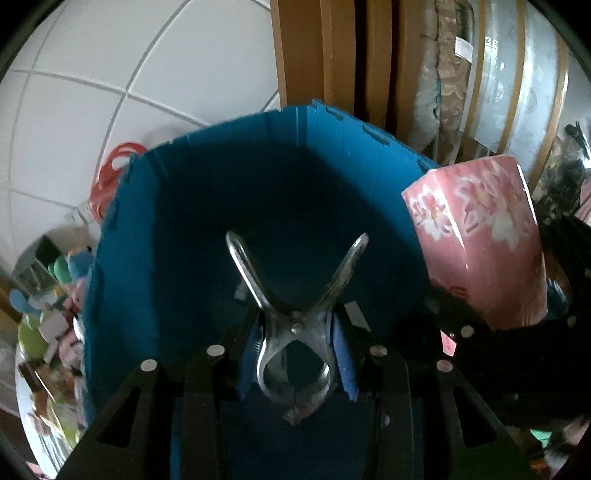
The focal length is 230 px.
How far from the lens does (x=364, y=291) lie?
16.90 inches

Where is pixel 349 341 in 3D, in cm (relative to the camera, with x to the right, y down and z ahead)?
(2.3, 3.9, 8.7)

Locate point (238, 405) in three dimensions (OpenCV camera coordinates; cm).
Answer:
(-9.6, 27.3, 31.1)

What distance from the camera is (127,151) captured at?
466 mm

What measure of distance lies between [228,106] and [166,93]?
0.630ft

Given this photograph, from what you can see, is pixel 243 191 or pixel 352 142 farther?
pixel 243 191

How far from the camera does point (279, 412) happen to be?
0.997ft

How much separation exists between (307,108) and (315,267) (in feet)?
1.140

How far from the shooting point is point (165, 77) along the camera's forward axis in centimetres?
40.5

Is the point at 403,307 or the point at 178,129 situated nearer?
the point at 403,307

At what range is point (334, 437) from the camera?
0.880ft

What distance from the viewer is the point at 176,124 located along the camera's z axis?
0.518 m

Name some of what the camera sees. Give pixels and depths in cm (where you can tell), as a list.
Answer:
- open blue box (207, 177): 46.5 cm
- tissue pack (480, 240)
- red cord (114, 166)
- large metal spring clip (295, 317): 11.3 cm

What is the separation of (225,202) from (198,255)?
0.142m

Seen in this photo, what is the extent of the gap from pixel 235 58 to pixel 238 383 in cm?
68.7

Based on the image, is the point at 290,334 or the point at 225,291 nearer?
the point at 290,334

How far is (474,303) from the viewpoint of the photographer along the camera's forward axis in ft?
0.442

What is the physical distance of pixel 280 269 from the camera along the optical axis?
1.605ft
